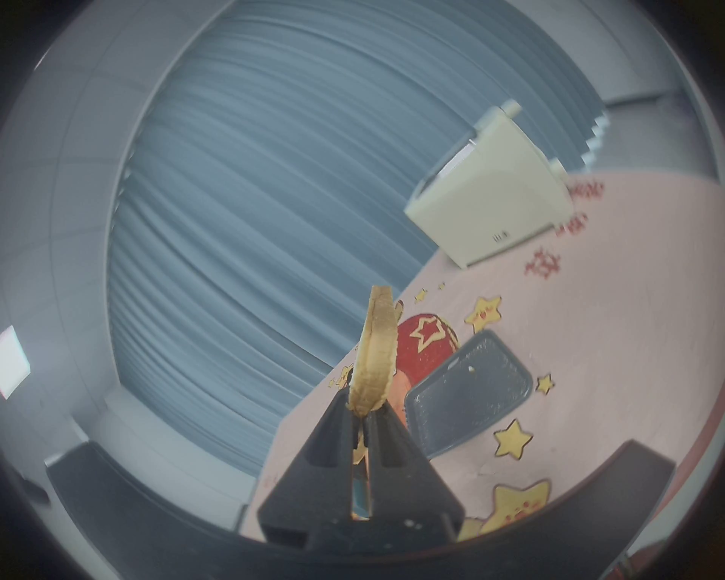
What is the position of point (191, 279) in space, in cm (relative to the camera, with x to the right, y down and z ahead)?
(-111.7, -6.7, 102.7)

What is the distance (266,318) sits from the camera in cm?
110.8

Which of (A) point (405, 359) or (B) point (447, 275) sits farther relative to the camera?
(B) point (447, 275)

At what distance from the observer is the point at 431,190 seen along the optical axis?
10.89 inches

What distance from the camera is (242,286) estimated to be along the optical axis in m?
1.06

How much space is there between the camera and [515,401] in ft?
0.46

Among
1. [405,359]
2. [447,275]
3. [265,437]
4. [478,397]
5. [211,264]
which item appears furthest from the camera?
[265,437]

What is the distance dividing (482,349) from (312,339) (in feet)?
3.55

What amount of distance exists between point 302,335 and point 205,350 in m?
0.88

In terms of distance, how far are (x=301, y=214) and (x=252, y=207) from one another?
28.1 cm

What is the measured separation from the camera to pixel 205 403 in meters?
1.47

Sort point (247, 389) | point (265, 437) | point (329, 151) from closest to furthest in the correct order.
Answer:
point (329, 151), point (247, 389), point (265, 437)

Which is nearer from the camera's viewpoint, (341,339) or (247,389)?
(341,339)

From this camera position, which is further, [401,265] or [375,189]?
[401,265]

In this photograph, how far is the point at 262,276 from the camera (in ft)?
3.42

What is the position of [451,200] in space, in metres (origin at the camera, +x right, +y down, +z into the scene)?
(0.135, -0.136, 0.268)

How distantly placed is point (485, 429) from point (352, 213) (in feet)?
3.12

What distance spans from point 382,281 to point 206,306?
115.5cm

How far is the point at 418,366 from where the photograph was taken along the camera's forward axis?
30.4 cm

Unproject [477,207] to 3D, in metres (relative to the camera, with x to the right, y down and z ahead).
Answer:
(0.170, -0.123, 0.254)

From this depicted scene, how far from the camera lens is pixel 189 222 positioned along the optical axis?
0.92 m

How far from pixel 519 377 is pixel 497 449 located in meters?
0.07

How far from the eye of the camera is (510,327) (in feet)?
0.65
